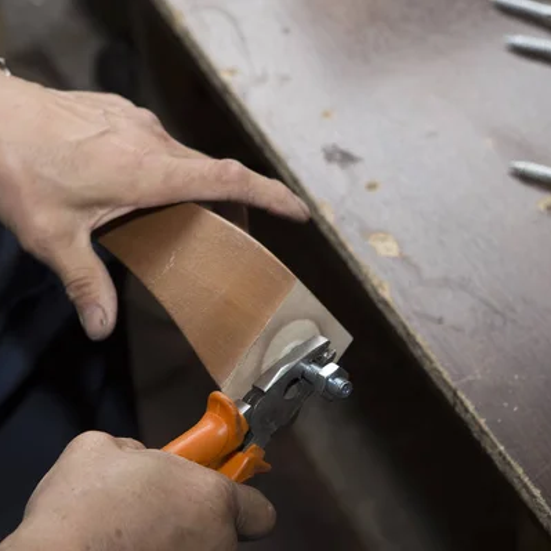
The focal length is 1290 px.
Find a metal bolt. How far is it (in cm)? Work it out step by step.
Location: (329, 380)
Edge pixels: (304, 368), (352, 391)
Size in the image = sqrt((352 - 304)^2 + (391 - 368)^2) = 53 px
Physical size: about 2.3 cm
Depth = focal length * physical size / size in the image = 1290 * 2.3 / 53 = 56.0 cm
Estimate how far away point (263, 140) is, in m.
0.662
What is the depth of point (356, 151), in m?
0.654
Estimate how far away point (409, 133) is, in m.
0.660
